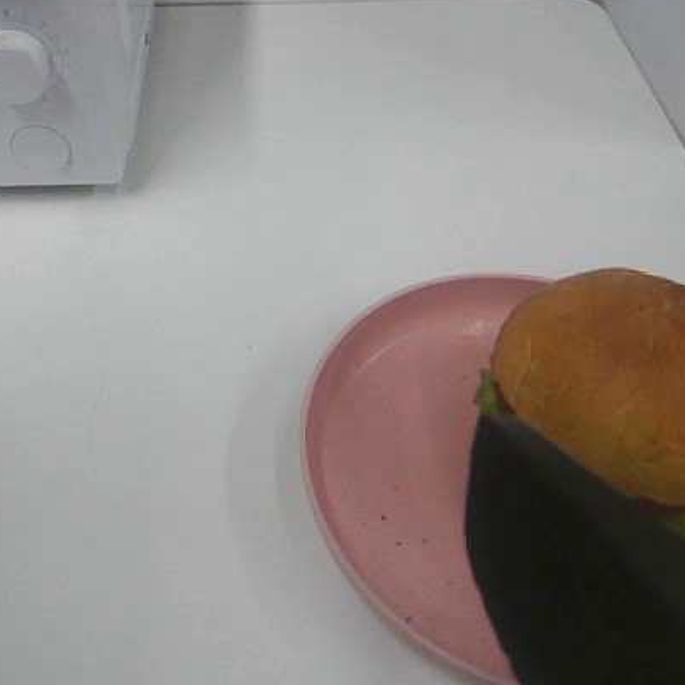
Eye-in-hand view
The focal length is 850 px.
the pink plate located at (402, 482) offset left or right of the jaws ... right by 8 centimeters
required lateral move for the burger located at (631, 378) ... right
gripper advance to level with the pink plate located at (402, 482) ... 22 centimeters
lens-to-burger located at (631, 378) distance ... 32 centimeters
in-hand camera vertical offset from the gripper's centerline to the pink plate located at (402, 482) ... down by 17 centimeters
